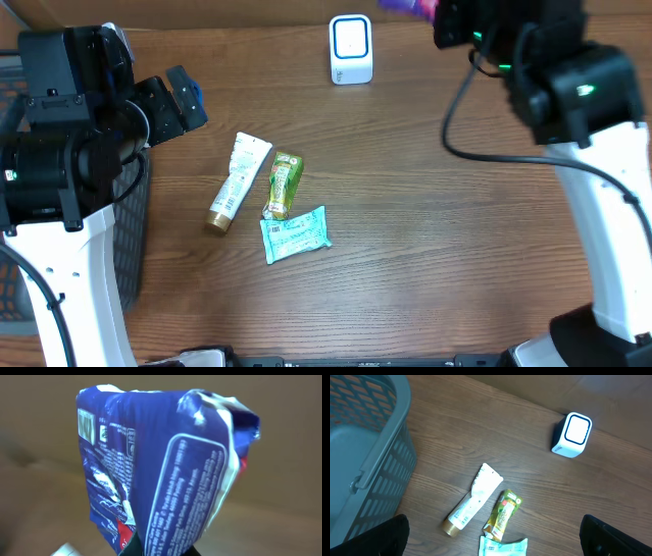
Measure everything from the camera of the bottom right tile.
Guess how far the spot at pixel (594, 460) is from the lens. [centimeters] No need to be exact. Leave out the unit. 59
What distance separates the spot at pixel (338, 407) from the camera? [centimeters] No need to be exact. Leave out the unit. 34
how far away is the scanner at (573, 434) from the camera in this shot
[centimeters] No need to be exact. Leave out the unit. 51
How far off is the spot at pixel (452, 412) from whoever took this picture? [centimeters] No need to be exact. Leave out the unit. 53
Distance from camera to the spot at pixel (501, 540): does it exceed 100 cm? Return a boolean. False
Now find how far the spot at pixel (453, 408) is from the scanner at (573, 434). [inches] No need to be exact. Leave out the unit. 15
